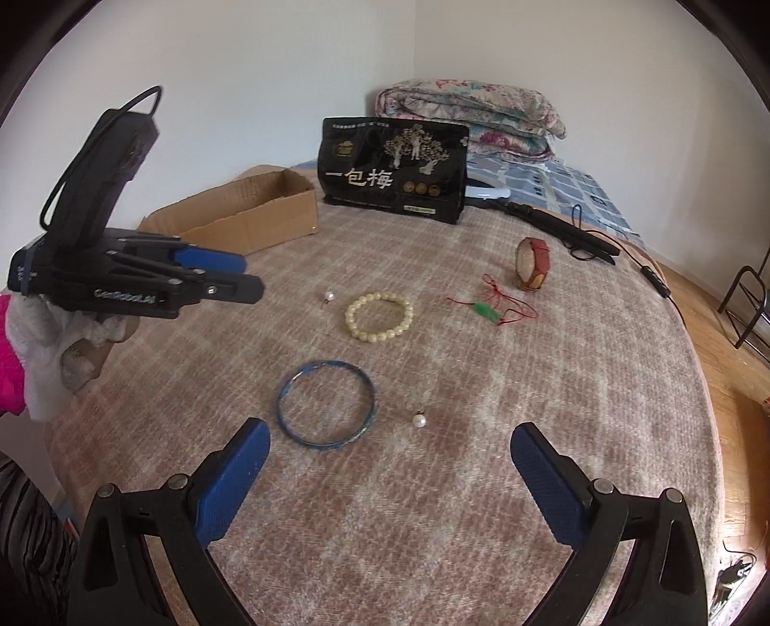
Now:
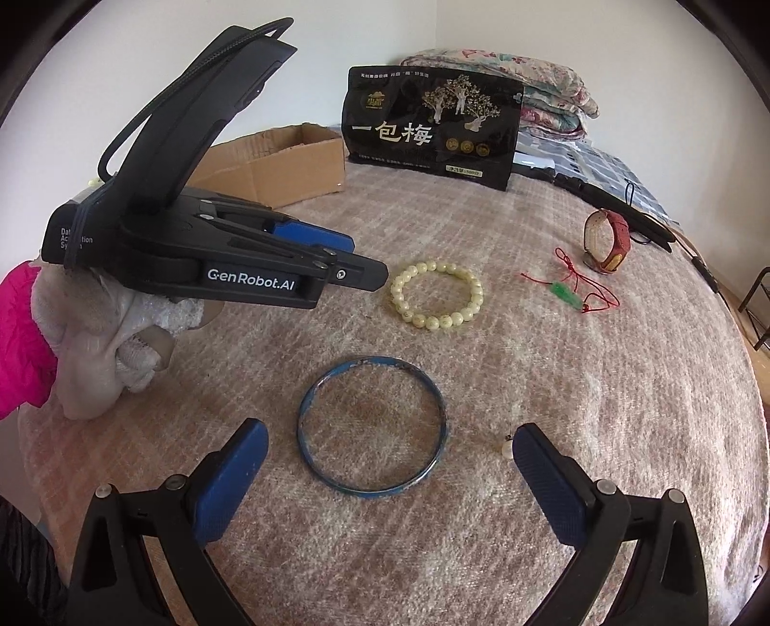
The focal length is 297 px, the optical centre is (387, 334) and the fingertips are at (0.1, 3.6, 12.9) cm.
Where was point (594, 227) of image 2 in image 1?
[524, 252]
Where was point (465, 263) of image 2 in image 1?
[404, 292]
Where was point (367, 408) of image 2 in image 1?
[324, 394]
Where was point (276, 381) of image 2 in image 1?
[265, 378]
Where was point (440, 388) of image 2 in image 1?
[373, 381]
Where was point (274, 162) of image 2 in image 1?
[260, 211]
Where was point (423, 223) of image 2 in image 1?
[377, 260]
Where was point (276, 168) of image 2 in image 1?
[262, 216]
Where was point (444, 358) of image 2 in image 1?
[379, 360]
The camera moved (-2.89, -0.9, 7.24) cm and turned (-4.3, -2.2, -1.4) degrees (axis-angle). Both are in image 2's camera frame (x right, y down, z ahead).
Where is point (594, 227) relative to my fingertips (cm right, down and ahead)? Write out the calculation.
Match in image 1: (524, 252)
Lens distortion: too large to triangulate
Depth by eye ≈ 21.6 cm
Right of the camera ≈ 19.5 cm
Down from the camera ≈ -10.1 cm
Offset = (right, down, depth) - fingertips = (19.5, -10.1, 21.6) - (0.1, 3.6, 12.9) = (19.4, -13.7, 8.7) cm
Between the fingers? no
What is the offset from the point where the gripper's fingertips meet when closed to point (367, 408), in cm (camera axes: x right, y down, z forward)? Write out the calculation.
Match in image 1: (324, 394)
Lens distortion: small
Corrected for the turn = (324, 394) rotated by (4.3, 2.2, 1.4) degrees = (335, 369)
Disparity in y = 369 - 408 = -39 px
Pixels from centre = 369 - 334 = 35 px
Depth = (focal length * move down - pixels from centre * move ahead) / disparity = (297 * (-0.9) - 35 * 7.24) / (-39) = (-267.3 - 253.4) / (-39) = -520.7 / (-39) = 13.4 cm
Right of the camera = (x - centre x) * depth / focal length = (367 - 387) * 13.4 / 297 = -0.9 cm
Down from the camera = (y - centre y) * depth / focal length = (408 - 334) * 13.4 / 297 = 3.3 cm
Offset = (right, down, depth) - fingertips = (-0.9, 3.3, 13.4) - (0.1, 3.6, 12.9) = (-1.0, -0.3, 0.5) cm
Between the fingers? yes
